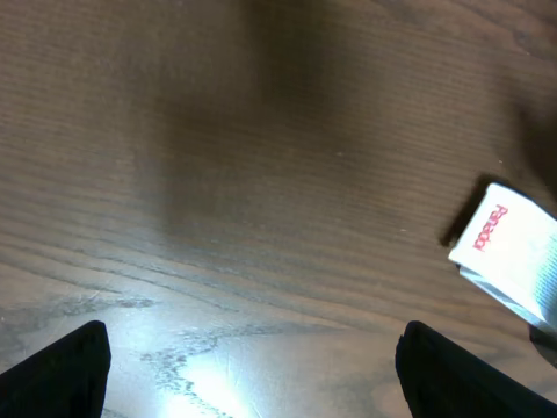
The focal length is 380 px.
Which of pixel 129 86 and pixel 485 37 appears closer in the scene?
pixel 129 86

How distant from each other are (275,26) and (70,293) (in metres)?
0.183

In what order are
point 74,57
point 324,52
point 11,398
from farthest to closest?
point 324,52 > point 74,57 > point 11,398

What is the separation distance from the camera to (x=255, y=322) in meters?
0.212

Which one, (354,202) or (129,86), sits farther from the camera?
(354,202)

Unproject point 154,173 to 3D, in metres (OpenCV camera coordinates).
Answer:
(-0.067, -0.019, 0.199)

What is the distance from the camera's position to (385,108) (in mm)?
222

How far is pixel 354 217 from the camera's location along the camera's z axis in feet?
0.723

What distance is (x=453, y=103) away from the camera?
0.754 ft

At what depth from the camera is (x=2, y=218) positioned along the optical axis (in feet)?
0.605

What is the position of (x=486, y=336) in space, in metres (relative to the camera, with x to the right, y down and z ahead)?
(0.127, 0.078, 0.239)

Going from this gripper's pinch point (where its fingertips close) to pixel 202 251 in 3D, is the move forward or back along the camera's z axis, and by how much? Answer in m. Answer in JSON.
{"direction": "forward", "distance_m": 0.110}

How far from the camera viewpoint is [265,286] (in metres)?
0.212

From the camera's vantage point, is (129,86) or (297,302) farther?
(297,302)

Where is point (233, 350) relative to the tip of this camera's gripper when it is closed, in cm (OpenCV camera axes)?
(-1.7, 4.5, 11.5)

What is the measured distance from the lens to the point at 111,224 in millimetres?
195

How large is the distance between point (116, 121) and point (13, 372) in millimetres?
155

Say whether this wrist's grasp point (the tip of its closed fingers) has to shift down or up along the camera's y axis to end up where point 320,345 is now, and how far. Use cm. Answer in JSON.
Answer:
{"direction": "down", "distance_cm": 4.5}

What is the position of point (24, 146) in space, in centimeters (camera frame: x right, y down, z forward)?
(-13.2, -3.2, 18.6)

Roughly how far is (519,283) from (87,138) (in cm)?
25.8

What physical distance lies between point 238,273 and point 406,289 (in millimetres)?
100

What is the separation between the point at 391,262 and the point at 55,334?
0.191m

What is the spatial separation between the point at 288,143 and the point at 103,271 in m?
0.122

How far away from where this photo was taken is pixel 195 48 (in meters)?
0.201

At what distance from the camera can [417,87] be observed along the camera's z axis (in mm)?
225

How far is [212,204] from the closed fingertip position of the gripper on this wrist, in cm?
11.9

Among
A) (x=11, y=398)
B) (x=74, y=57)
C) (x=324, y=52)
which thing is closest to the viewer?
(x=11, y=398)
